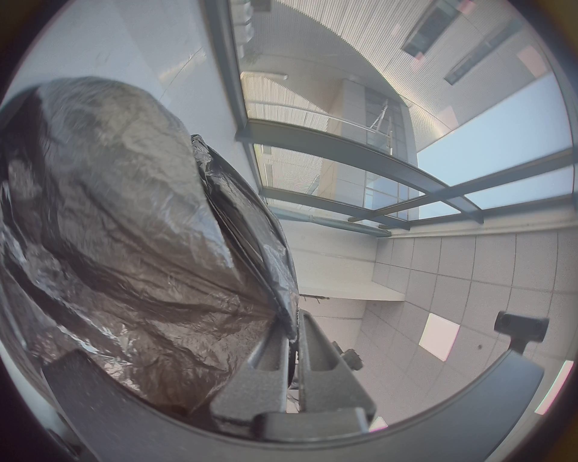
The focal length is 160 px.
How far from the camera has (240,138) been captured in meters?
0.96

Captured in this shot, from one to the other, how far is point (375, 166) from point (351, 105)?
0.45 meters

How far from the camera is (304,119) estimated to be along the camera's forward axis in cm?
92.2

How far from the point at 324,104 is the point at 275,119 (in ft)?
1.19

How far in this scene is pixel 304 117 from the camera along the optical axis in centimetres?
89.7

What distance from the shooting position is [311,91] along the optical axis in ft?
2.21

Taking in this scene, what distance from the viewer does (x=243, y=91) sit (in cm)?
69.9

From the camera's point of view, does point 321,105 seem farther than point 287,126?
No

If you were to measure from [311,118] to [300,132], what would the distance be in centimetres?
11.9

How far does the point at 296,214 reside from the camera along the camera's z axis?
329.6cm

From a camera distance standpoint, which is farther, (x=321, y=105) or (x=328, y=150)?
(x=328, y=150)

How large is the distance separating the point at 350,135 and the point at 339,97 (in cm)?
34.3

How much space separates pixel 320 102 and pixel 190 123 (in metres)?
0.71

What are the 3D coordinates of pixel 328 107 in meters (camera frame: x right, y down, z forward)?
(0.237, -0.746, 0.773)

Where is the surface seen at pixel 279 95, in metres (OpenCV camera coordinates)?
(-0.055, -0.798, 0.739)

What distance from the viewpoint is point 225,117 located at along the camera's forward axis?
0.72 m

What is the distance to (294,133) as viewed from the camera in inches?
37.99

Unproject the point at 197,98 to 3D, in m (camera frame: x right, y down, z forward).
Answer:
(-0.356, -0.521, 0.439)

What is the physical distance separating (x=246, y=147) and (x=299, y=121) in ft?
1.67

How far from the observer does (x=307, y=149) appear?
96.8cm
